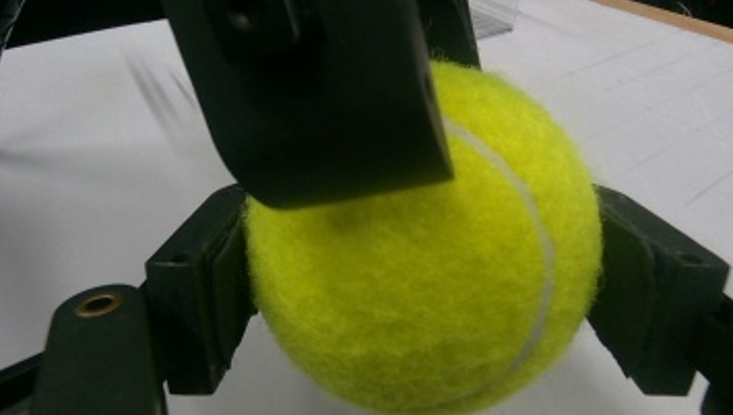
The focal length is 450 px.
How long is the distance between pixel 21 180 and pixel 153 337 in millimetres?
218

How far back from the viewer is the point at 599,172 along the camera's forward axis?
0.730 feet

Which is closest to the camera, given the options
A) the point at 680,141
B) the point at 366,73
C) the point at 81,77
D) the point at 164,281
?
the point at 366,73

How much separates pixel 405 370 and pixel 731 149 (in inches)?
10.67

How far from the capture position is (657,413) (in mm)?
134

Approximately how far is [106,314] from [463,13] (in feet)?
0.377

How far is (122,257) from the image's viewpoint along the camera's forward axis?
18.6 centimetres

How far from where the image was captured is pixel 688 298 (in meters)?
0.064

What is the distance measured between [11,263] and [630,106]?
0.330m

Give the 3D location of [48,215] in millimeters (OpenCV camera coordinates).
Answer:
(-144, 4, 205)

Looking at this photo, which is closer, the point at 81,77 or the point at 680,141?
the point at 680,141

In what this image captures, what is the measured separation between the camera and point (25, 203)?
21.2 centimetres

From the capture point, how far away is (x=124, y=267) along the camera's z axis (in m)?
0.181

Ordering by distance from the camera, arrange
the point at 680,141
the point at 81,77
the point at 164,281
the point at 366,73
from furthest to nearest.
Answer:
the point at 81,77
the point at 680,141
the point at 164,281
the point at 366,73

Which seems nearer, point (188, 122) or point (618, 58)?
point (188, 122)

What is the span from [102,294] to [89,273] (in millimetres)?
134

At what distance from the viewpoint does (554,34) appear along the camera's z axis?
35.9 cm

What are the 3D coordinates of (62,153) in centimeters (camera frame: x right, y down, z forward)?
(-16.2, -2.9, 24.2)

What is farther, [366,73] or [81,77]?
[81,77]

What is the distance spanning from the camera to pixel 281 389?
5.63 inches

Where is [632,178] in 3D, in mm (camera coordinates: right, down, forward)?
(132, -14, 219)

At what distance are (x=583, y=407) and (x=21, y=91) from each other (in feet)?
1.174

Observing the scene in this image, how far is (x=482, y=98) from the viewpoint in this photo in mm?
53
